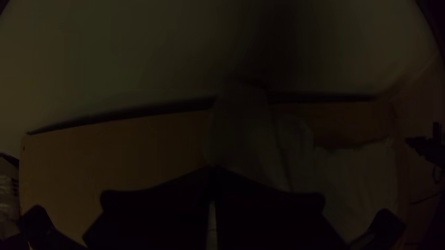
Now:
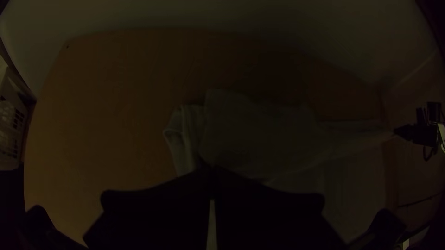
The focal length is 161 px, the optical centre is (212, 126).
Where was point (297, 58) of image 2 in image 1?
[300, 112]
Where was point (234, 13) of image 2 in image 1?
[193, 74]
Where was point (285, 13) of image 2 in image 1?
[281, 52]
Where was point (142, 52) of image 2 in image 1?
[86, 165]
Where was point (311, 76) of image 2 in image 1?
[320, 139]
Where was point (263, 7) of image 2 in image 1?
[242, 51]
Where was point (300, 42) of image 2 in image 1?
[304, 84]
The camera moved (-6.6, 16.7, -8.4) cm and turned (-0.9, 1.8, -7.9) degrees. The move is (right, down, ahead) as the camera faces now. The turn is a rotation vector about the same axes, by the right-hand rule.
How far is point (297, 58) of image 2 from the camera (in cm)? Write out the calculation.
In image 1: (300, 112)
Lens distortion: too large to triangulate
Depth by eye: about 33.8 cm
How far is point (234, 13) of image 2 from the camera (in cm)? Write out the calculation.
In image 1: (193, 74)
Lens distortion: too large to triangulate
Depth by eye: about 27.2 cm
